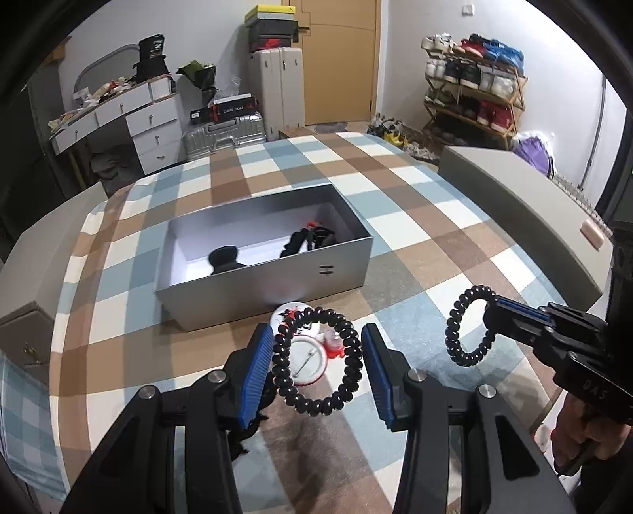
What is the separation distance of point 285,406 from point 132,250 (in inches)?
11.83

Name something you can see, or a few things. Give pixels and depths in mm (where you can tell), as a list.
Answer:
- grey padded ledge [514,189]: 309 mm
- checked tablecloth [415,238]: 288 mm
- open grey box [277,285]: 196 mm
- black spiral hair tie [450,329]
- black beaded bracelet [353,337]

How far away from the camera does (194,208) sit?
338 mm

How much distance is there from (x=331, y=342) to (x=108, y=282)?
301 mm

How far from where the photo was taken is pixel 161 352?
186mm

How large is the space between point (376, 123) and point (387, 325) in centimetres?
210.0

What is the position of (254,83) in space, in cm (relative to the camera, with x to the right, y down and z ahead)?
(-43.2, -128.6, 127.0)

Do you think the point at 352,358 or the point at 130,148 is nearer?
the point at 352,358

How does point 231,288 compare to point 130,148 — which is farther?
point 130,148

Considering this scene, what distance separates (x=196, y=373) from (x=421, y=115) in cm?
222.8

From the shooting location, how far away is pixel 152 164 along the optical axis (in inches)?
48.47

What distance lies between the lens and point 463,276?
0.25 m

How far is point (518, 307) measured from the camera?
118 mm

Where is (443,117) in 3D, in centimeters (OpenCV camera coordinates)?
(89.3, -107.8, 129.6)

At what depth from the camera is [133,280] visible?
244 millimetres

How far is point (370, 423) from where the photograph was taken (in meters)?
0.15

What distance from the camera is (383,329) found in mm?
207

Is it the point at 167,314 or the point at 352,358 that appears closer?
the point at 352,358
